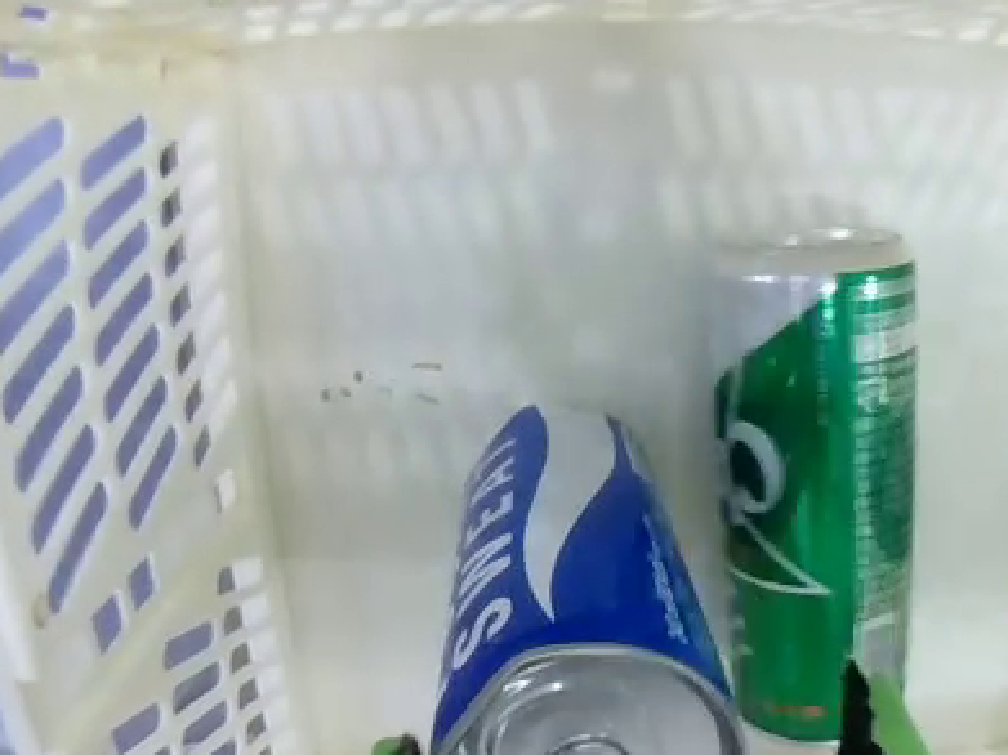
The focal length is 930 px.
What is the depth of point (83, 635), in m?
0.159
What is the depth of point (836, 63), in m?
0.227
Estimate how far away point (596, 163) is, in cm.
23.7
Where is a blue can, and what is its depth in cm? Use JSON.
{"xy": [571, 609], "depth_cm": 14.8}
